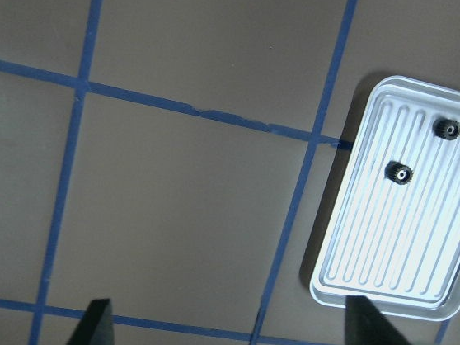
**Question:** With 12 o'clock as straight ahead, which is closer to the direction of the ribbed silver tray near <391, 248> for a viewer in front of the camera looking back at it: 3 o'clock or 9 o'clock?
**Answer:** 9 o'clock.

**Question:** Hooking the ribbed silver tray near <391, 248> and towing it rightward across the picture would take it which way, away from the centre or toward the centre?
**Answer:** Away from the centre.

